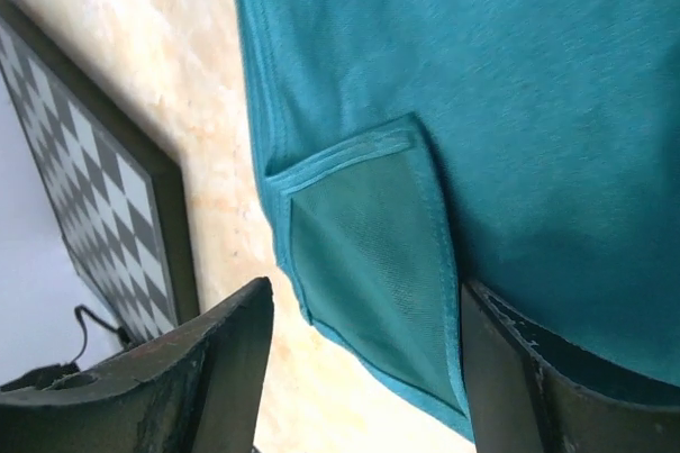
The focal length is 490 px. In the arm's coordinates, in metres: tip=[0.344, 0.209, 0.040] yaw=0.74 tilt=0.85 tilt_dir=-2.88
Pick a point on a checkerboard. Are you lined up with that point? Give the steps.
Checkerboard: pixel (109, 175)
Spot straight below the gripper: (401, 264)
Gap right in the image ≈ -0.251 m
Gap up in the image ≈ -0.046 m (measured parallel to the ground, though from here the point appears above the landing spot)
Image right, in the arm's axes = (cos(yaw), sin(yaw)) = (cos(0.74), sin(0.74)) = (0.738, 0.674)
Image up, in the arm's axes = (-sin(yaw), cos(yaw)) = (-0.674, 0.738)
Move = gap right · image right + gap up · image up = -0.251 · (0.738, 0.674) + (-0.046) · (-0.674, 0.738) = (-0.154, -0.203) m
Target = tip + move = (0.344, 0.209) + (-0.154, -0.203) = (0.190, 0.006) m
Length of the move = √((-0.154)² + (-0.203)²) = 0.255 m
Lined up (within 0.02 m)? 0.255 ≥ 0.02, so no
